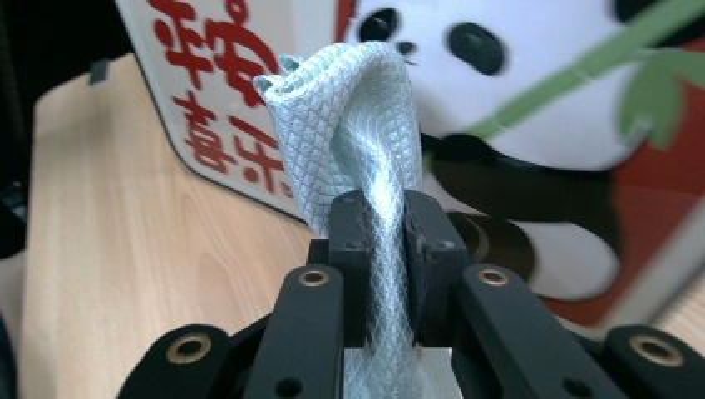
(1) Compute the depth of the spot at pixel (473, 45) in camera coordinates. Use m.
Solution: 0.121 metres
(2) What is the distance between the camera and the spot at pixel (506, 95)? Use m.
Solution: 0.124 metres
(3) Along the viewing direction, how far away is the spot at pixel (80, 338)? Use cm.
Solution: 22.0 centimetres
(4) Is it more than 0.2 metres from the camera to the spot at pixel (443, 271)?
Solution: no
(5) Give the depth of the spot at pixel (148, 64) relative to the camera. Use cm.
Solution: 21.2 centimetres
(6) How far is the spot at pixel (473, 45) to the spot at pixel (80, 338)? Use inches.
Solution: 10.5 inches
